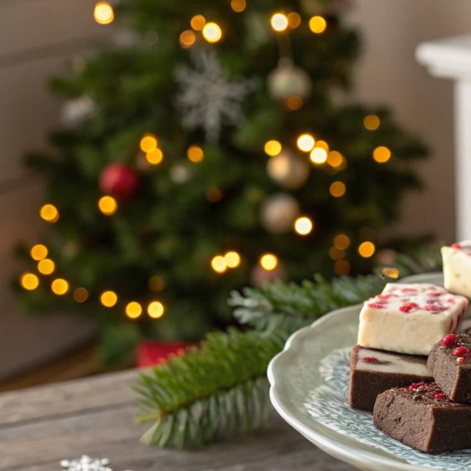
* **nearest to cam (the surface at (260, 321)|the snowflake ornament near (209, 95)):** the surface at (260, 321)
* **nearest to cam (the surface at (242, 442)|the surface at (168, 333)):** the surface at (242, 442)
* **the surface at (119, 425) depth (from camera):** 1028 mm
